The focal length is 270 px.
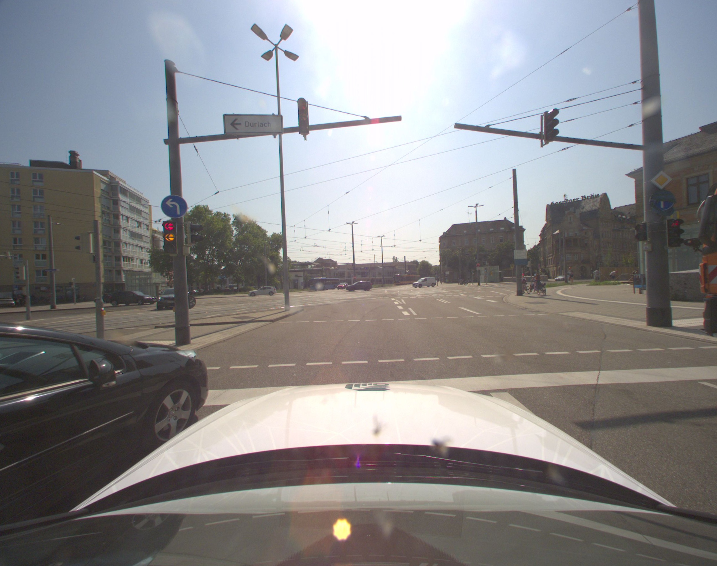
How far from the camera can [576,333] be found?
7.61 m

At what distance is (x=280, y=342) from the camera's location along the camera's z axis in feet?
23.4

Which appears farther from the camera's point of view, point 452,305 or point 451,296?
point 451,296

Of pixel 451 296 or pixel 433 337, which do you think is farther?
pixel 451 296

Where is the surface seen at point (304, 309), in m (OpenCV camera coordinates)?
(-3.52, 1.63, 16.07)

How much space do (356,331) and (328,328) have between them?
1150 millimetres

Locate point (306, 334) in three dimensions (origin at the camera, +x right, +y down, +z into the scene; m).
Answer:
(-1.74, 1.59, 8.18)

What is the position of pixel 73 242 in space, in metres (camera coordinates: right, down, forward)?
(-50.16, -6.64, 46.41)

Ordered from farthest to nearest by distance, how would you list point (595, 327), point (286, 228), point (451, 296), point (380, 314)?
1. point (451, 296)
2. point (286, 228)
3. point (380, 314)
4. point (595, 327)

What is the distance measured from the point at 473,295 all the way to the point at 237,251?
65.1 m

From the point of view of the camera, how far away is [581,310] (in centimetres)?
1217

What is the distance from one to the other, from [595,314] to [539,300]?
21.1 feet

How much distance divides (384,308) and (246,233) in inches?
2276

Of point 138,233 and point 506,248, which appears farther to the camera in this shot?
point 506,248

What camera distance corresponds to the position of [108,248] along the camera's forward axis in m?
51.6

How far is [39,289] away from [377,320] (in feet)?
213

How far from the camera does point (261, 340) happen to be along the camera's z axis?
24.4 ft

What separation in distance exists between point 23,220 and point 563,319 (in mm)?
73687

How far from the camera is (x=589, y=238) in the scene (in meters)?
79.9

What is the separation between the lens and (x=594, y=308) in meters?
12.5

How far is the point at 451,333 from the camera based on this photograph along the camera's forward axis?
7.77 metres

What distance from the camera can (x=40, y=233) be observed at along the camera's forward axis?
149ft

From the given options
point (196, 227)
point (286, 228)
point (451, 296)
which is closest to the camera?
point (196, 227)
